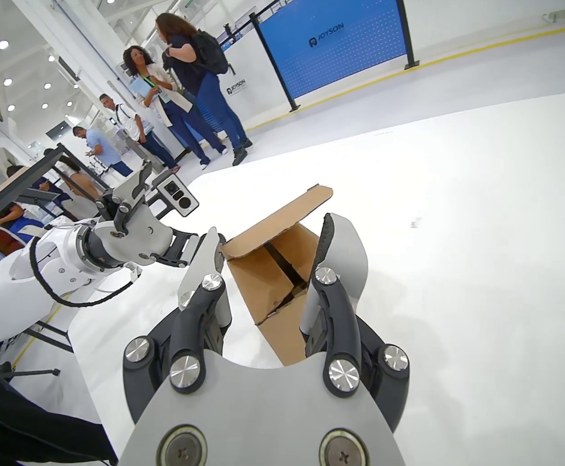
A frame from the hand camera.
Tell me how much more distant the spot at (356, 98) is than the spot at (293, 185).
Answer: Around 1.91 meters deeper.
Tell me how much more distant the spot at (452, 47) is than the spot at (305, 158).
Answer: Around 1.50 meters deeper.
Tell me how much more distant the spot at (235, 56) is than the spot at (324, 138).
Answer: Around 0.66 meters deeper.
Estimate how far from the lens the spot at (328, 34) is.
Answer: I'd say 2.22 meters.
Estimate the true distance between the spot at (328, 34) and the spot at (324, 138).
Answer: My estimate is 1.27 meters.
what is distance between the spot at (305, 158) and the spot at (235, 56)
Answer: Estimated: 3.22 meters.
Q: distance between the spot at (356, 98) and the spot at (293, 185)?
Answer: 2.49 meters or so.
